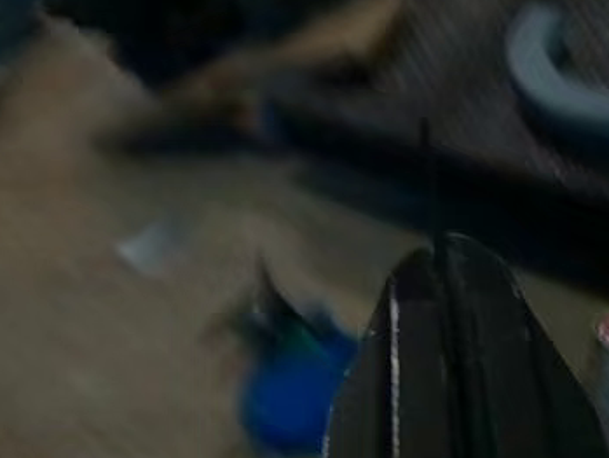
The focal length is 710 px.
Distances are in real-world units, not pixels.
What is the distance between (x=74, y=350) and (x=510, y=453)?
0.186 metres

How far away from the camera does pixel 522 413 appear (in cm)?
7.0

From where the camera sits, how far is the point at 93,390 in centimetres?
21.3

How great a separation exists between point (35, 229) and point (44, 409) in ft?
0.318

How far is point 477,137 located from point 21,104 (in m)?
0.292

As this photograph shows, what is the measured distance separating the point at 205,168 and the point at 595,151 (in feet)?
0.540

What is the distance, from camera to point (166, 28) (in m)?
0.273

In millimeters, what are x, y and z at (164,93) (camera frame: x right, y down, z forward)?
(-58, -57, 298)

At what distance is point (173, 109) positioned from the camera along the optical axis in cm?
32.9

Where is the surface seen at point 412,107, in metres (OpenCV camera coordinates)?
(0.030, -0.034, 0.193)

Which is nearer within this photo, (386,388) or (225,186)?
(386,388)

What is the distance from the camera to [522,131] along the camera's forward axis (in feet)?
0.558

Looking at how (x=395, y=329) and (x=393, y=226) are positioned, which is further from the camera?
(x=393, y=226)

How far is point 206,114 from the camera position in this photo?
1.031 feet

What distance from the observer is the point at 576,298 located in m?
0.178

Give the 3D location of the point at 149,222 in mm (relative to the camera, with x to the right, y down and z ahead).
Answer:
(-57, -3, 267)

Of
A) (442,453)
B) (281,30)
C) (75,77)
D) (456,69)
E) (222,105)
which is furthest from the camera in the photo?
(75,77)

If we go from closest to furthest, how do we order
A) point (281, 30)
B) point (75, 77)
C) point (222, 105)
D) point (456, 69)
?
point (456, 69), point (281, 30), point (222, 105), point (75, 77)

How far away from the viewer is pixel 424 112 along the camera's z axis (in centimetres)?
18.9

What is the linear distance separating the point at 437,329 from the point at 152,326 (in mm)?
158

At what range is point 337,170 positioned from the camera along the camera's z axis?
0.829 feet

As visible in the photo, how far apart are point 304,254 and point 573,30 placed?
106 mm

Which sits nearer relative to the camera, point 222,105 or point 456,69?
point 456,69
